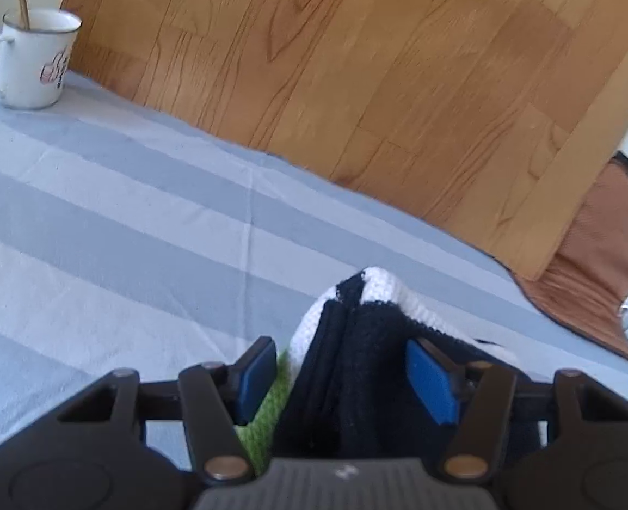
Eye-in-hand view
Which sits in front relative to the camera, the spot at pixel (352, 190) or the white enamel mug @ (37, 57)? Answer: the white enamel mug @ (37, 57)
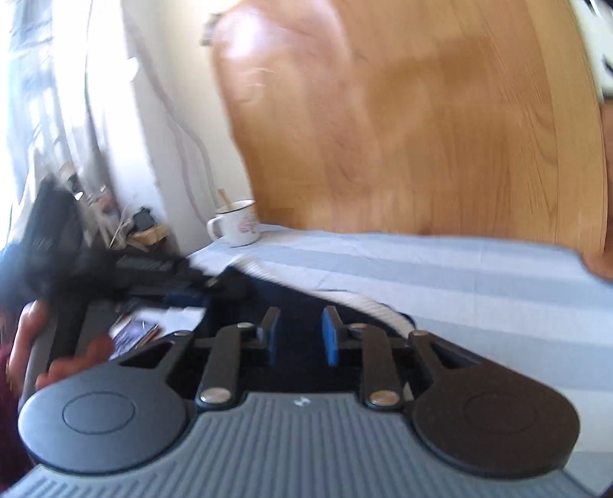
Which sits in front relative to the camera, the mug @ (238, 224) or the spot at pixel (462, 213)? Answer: the spot at pixel (462, 213)
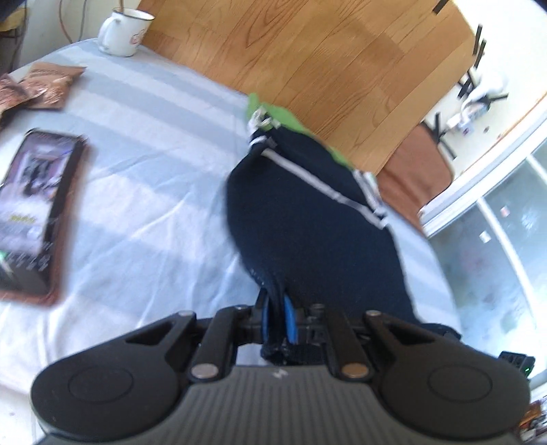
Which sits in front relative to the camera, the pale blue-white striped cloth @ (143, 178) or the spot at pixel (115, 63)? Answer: the pale blue-white striped cloth @ (143, 178)
